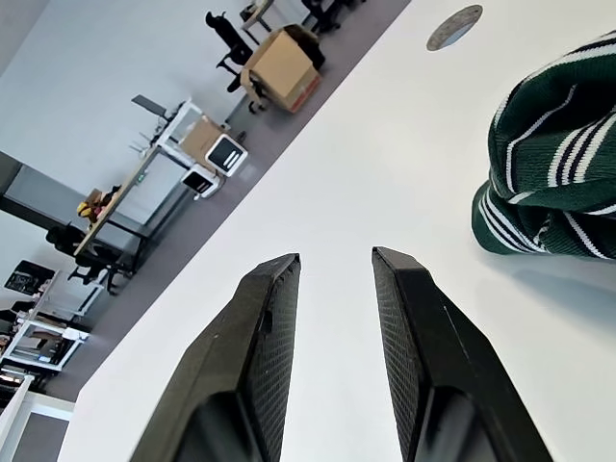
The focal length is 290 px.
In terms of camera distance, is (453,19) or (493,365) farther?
(453,19)

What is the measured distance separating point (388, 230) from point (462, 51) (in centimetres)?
22.7

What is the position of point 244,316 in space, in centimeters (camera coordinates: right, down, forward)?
(-1.6, 1.5, 6.4)

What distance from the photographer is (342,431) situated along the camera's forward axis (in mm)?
190

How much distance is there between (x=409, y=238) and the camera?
9.29 inches

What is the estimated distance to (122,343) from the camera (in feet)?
1.834

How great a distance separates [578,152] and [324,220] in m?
0.232

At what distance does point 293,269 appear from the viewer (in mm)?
90

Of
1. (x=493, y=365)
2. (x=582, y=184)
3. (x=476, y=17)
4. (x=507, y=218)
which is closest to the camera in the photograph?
(x=493, y=365)

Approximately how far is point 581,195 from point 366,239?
0.167 m

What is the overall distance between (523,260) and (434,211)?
0.243ft

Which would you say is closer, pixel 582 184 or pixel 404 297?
pixel 404 297

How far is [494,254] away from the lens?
0.609ft

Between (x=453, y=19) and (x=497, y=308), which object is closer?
(x=497, y=308)

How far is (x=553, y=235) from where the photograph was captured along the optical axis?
133 millimetres

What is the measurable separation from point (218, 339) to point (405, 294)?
42mm

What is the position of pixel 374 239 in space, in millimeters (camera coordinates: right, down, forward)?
(52, -7, 261)

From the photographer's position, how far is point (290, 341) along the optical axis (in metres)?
0.082

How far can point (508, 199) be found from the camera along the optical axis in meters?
0.138

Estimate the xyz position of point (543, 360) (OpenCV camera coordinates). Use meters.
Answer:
(0.114, 0.057, 0.147)

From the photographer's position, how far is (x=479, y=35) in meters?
0.312

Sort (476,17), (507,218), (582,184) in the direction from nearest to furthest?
(582,184)
(507,218)
(476,17)

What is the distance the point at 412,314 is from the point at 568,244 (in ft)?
0.374
